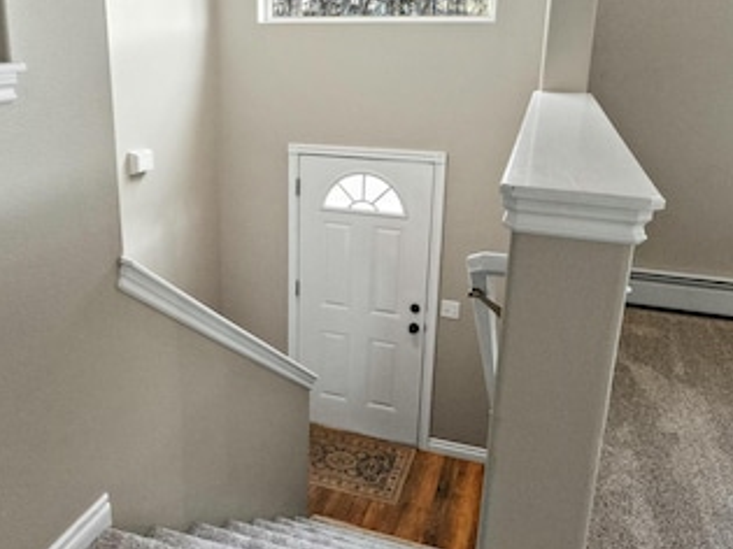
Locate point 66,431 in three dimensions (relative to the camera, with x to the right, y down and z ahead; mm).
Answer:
(-792, 410, 1702)

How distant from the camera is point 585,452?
1.23m

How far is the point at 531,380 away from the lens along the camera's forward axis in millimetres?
1208

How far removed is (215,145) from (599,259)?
376cm

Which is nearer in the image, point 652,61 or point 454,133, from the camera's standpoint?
point 652,61

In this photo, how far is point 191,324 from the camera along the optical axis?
87.1 inches

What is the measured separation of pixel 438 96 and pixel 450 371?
6.07 ft

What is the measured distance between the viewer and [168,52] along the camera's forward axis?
12.2 feet

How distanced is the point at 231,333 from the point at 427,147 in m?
2.15

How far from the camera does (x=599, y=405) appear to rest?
1197 millimetres

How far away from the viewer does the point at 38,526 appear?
166 centimetres

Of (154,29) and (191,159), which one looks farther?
(191,159)

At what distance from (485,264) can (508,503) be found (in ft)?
3.11

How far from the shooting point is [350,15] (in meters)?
4.13

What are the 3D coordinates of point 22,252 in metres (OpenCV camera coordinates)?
(-0.81, -0.05, 1.47)

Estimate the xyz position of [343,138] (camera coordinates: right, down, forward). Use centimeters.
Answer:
(-16, -89, 427)

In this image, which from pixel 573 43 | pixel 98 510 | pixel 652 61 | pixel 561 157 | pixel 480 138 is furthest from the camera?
pixel 480 138

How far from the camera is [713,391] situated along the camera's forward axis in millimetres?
2633

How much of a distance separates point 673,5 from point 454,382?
266 centimetres

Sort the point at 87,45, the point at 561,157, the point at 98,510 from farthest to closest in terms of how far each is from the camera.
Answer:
the point at 98,510 > the point at 87,45 > the point at 561,157

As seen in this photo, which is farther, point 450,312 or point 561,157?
point 450,312

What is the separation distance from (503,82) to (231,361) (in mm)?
2405

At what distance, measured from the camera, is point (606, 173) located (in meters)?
1.20
